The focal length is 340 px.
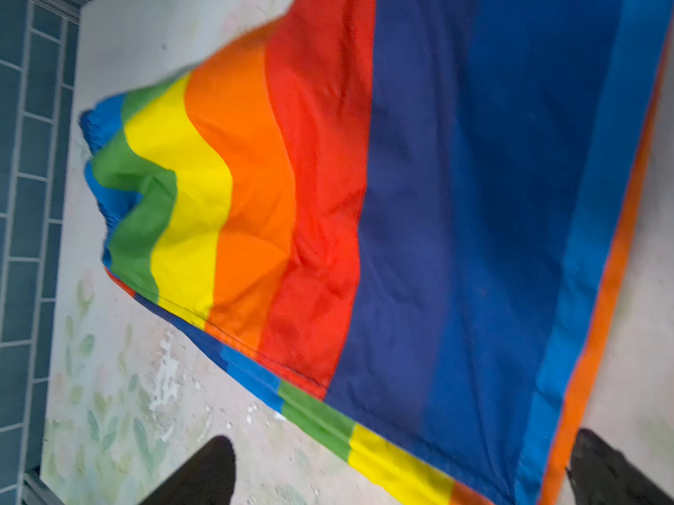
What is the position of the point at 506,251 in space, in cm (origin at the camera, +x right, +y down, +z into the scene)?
(9.4, -0.1, 17.6)

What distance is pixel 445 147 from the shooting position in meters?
0.191

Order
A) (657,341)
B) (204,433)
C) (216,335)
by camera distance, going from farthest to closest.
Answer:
(204,433) → (216,335) → (657,341)

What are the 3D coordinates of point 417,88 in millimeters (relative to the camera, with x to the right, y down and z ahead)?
(48, -90, 195)

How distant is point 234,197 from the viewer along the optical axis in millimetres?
299

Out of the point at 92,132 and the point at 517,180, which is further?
the point at 92,132

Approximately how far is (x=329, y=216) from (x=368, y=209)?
3.1 cm

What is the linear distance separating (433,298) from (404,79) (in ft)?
0.407

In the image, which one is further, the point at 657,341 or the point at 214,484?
the point at 657,341

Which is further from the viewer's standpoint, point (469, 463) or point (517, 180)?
point (469, 463)

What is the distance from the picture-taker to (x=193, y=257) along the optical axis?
0.323 m

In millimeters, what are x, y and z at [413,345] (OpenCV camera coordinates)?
(50, 56, 215)

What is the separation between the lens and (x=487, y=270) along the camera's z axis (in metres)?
0.182

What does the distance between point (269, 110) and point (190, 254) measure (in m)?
0.149

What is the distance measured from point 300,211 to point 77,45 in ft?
2.041

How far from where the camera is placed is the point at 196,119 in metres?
0.272

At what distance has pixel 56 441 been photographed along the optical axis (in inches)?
23.82

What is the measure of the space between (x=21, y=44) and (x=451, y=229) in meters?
0.771

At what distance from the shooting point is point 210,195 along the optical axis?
1.029 feet

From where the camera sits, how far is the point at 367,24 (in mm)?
205

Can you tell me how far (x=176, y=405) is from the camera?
405mm

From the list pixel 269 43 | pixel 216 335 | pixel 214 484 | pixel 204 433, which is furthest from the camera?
pixel 204 433

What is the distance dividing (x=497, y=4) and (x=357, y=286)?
174 mm
